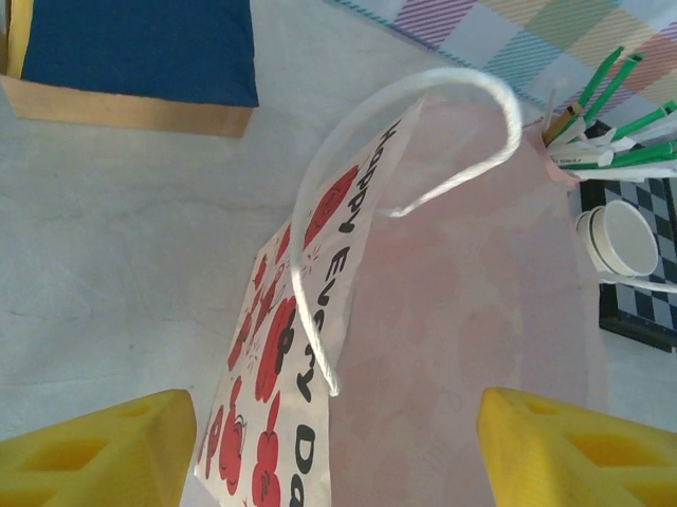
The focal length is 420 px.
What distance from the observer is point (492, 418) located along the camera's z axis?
86mm

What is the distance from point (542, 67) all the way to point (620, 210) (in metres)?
0.345

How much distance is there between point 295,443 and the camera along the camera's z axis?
0.152m

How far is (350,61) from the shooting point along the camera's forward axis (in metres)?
0.563

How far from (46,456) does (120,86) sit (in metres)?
0.391

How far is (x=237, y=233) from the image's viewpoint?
41.9cm

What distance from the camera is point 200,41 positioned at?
426 mm

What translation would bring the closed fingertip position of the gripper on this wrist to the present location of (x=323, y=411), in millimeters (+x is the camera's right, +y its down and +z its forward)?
(-4, 17, 44)

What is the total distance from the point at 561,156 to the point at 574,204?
0.798 ft

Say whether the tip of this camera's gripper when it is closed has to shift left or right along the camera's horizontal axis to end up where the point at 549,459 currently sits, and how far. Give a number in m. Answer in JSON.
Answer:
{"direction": "right", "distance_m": 0.033}

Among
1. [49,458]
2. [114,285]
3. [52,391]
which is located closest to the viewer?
[49,458]

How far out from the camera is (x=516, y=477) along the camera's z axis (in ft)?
0.248

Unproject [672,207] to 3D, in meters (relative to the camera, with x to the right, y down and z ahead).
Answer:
(0.593, -0.083, 0.717)

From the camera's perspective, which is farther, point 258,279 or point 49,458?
point 258,279

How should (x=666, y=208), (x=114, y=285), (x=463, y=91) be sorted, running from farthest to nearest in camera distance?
(x=666, y=208) → (x=463, y=91) → (x=114, y=285)

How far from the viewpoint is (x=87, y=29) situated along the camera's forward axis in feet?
1.258

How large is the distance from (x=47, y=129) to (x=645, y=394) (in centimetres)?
81.9

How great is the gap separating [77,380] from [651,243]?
592mm

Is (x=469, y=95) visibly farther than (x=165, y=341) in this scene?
Yes

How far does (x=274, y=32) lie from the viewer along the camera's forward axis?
0.524 m

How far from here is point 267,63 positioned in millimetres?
503

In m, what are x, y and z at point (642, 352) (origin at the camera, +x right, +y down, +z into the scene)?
(0.475, 0.149, 0.630)

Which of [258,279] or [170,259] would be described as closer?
[258,279]

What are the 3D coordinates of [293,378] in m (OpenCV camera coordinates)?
(-0.016, 0.050, 0.169)

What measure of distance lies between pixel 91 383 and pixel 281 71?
0.397 meters

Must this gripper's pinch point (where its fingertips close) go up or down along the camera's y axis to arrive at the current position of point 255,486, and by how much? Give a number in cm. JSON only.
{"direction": "down", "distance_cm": 6.8}

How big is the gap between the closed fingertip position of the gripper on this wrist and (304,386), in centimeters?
6.6
